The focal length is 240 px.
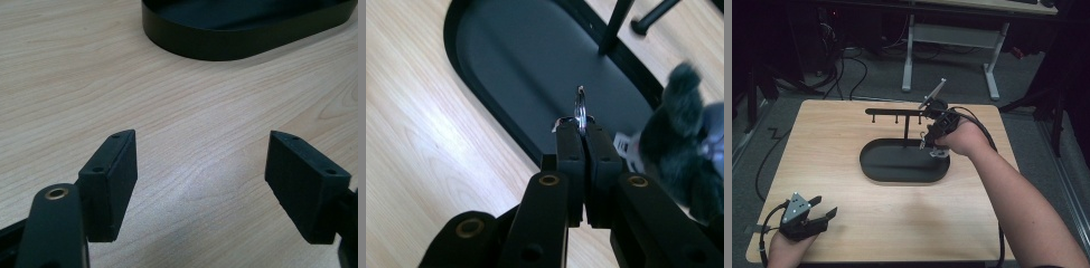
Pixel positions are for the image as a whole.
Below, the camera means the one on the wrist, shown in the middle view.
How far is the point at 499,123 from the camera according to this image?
0.936 ft

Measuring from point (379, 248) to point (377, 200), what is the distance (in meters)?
0.055

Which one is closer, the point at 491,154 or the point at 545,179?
the point at 545,179

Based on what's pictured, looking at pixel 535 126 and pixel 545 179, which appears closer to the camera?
pixel 545 179

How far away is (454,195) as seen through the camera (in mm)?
286

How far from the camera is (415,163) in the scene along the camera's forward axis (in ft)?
0.953

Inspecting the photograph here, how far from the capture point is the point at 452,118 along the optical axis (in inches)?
11.40

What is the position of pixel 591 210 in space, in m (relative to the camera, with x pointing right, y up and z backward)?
(0.016, -0.026, -0.082)

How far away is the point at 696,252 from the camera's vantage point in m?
0.047

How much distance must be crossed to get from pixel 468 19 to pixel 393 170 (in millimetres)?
197

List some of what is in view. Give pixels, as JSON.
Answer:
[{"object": "small metal key ring", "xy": [580, 112]}, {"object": "grey plush toy", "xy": [680, 162]}]

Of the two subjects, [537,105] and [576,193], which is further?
[537,105]

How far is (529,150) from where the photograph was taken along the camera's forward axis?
28.1cm

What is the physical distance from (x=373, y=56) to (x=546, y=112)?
21.7cm

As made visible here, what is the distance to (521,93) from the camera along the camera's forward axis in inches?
11.18

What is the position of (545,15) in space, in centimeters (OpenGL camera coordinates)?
(0.1, 14.0, -28.4)

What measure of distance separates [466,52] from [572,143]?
246mm

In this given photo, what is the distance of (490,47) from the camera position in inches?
11.34
